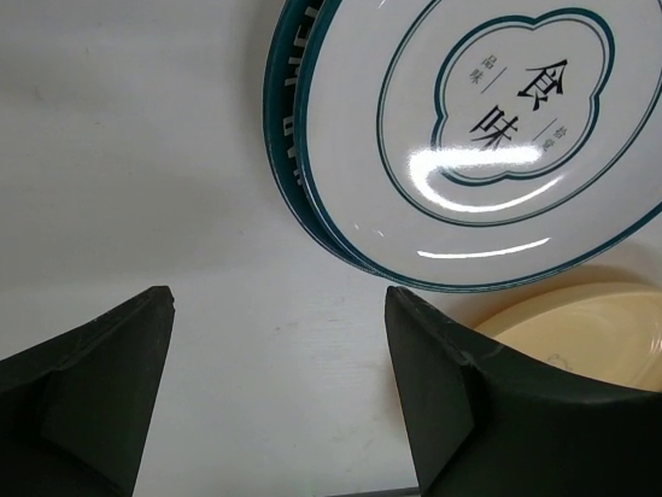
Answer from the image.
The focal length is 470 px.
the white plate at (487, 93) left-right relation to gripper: right
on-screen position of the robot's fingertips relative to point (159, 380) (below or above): above
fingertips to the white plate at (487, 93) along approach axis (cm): 7.9
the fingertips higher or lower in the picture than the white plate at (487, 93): lower
